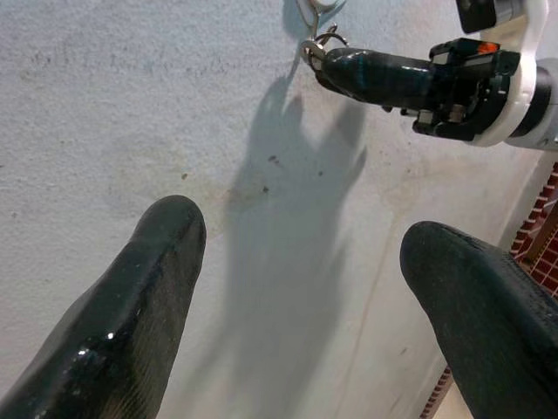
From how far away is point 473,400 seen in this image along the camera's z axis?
2.79 inches

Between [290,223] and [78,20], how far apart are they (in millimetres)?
205

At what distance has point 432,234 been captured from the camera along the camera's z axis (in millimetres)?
91

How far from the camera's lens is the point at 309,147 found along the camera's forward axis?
281 mm

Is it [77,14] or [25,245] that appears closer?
[77,14]

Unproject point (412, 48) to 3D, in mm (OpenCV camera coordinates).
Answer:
(112, -133, 286)

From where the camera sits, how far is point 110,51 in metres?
0.179

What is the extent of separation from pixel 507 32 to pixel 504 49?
0.011m

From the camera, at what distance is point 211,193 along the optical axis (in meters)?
0.251

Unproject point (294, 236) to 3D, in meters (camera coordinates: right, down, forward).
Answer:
(0.015, 0.024, 0.320)

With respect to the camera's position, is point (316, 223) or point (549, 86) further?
point (316, 223)

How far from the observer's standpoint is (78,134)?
189mm

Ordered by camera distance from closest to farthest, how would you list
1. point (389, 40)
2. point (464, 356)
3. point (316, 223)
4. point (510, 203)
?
point (464, 356) < point (389, 40) < point (316, 223) < point (510, 203)

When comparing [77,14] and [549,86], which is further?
[549,86]

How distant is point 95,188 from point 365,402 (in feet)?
1.993

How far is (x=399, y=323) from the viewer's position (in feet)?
1.761

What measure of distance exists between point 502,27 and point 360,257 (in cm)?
24.9

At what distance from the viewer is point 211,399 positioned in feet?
1.201

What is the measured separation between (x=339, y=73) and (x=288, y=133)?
0.064m

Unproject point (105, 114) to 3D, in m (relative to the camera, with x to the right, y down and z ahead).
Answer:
(-0.094, -0.052, 0.191)

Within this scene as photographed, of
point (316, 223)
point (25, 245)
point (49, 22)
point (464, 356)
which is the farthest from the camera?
point (316, 223)

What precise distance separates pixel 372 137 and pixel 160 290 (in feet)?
0.926

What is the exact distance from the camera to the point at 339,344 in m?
0.464
